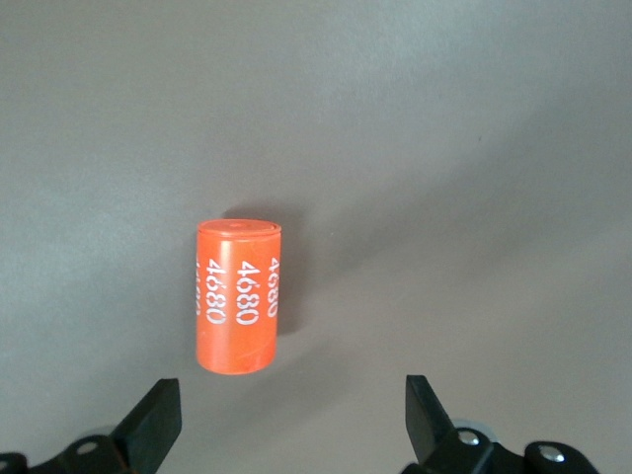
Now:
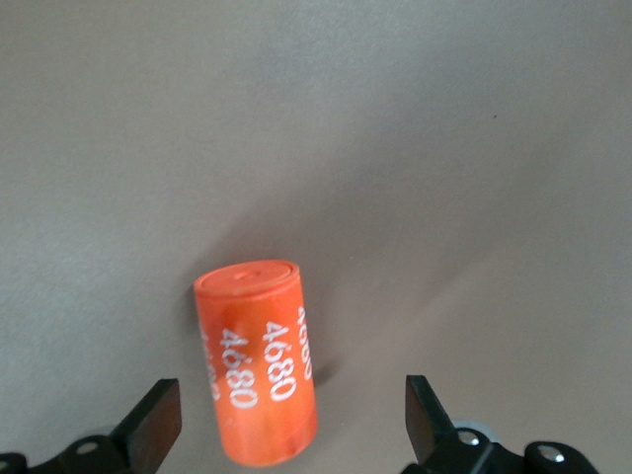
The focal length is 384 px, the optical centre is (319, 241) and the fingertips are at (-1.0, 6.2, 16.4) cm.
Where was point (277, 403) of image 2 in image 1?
[241, 326]
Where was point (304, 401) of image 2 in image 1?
[264, 332]
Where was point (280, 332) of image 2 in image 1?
[252, 272]
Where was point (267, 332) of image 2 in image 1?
[241, 268]
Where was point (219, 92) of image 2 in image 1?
[249, 81]
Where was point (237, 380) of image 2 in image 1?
[213, 301]
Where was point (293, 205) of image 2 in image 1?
[291, 181]
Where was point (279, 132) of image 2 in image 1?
[291, 121]
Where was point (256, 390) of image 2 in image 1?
[225, 312]
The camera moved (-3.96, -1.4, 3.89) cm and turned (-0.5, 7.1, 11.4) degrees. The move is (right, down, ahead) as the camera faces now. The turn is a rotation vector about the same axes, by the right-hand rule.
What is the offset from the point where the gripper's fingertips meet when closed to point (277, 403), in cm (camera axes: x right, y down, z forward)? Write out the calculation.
Match in image 1: (241, 326)
Lens distortion: small
With the camera's turn undone = (241, 326) rotated by (0.5, -7.1, -11.4) degrees = (209, 344)
Disparity in x = 209 - 277 = -68 px
Pixels from centre = 209 - 319 = -110 px
Depth = (focal length * move right - pixels from centre * move ahead) / disparity = (384 * (-3.96) - (-110) * 3.89) / (-68) = (-1520.64 - (-427.9)) / (-68) = -1092.74 / (-68) = 16.1 cm
Right of the camera = (x - centre x) * depth / focal length = (277 - 319) * 16.1 / 384 = -1.8 cm
Down from the camera = (y - centre y) * depth / focal length = (403 - 241) * 16.1 / 384 = 6.8 cm
From the fingertips = (right, down, depth) - fingertips = (-1.8, 6.8, 16.1) - (-1.0, 6.2, 16.4) = (-0.8, 0.6, -0.3) cm
Is that point where the fingertips would close? yes
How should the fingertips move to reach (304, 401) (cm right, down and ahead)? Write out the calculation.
Match in image 1: (264, 332)
Lens distortion: small
With the camera's turn undone = (264, 332) rotated by (0.5, -7.1, -11.4) degrees = (234, 345)
Disparity in x = 234 - 304 = -70 px
Pixels from centre = 234 - 319 = -85 px
Depth = (focal length * move right - pixels from centre * move ahead) / disparity = (384 * (-3.96) - (-85) * 3.89) / (-70) = (-1520.64 - (-330.65)) / (-70) = -1189.99 / (-70) = 17.0 cm
Right of the camera = (x - centre x) * depth / focal length = (304 - 319) * 17.0 / 384 = -0.7 cm
Down from the camera = (y - centre y) * depth / focal length = (401 - 241) * 17.0 / 384 = 7.1 cm
From the fingertips = (right, down, depth) - fingertips = (-0.7, 7.1, 17.0) - (-1.0, 6.2, 16.4) = (0.3, 0.9, 0.6) cm
Is that point where the fingertips would close? yes
